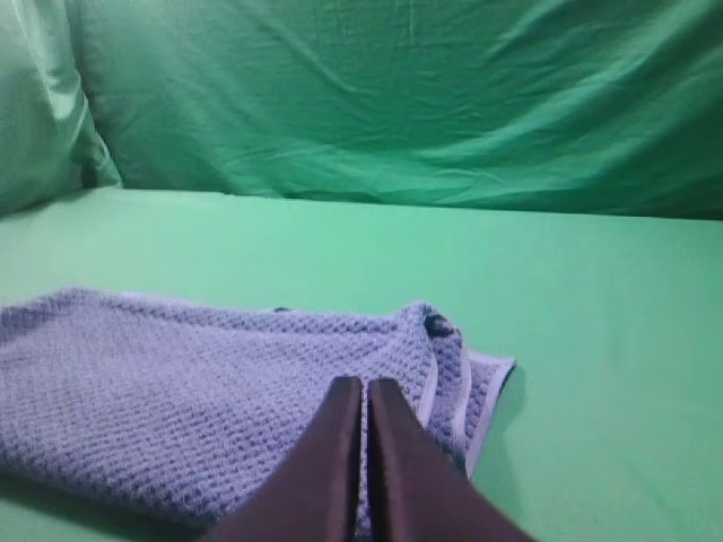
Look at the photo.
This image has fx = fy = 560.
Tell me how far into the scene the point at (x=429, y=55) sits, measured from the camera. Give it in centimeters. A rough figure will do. The range from the camera to the point at (x=429, y=55) is 73 cm.
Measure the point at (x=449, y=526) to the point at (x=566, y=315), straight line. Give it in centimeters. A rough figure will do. Taking depth into account, the point at (x=449, y=526) and the point at (x=566, y=315) are 45 cm apart.
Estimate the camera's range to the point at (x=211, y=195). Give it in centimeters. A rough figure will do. The point at (x=211, y=195) lies at roughly 92 cm from the camera.
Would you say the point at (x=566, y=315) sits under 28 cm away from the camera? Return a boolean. false
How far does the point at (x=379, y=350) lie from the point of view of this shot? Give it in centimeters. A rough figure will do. The point at (x=379, y=350) has a depth from the camera of 40 cm.
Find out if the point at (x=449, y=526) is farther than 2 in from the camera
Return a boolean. true
